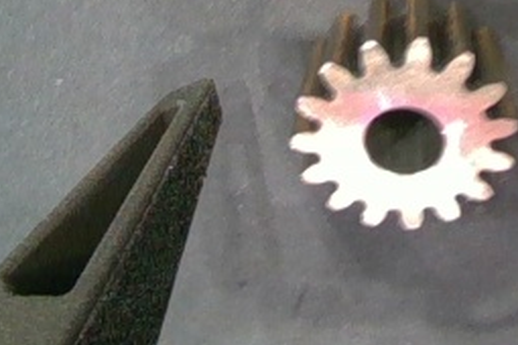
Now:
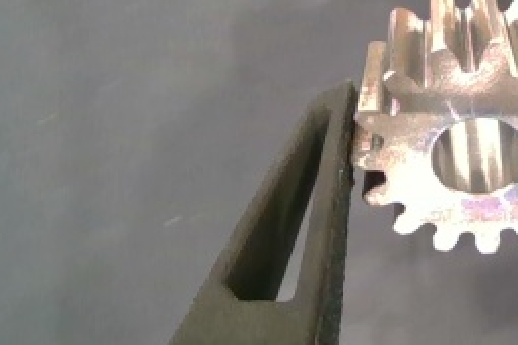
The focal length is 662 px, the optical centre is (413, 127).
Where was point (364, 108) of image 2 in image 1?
moved
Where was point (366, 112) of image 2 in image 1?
moved
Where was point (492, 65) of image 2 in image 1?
moved
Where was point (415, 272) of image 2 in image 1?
out of view
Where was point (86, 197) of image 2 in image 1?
[296, 37]
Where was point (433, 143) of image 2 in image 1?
moved
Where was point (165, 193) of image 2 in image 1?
hidden
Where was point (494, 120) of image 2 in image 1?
moved
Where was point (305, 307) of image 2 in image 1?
on the gripper
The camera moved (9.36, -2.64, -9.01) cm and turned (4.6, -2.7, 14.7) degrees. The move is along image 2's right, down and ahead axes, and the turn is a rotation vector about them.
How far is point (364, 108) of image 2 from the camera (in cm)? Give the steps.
In image 1: it moved, so can't triangulate
Depth by eye ≈ 10.2 cm
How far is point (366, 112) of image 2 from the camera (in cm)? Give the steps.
In image 1: it moved, so can't triangulate
Depth by eye ≈ 10.2 cm
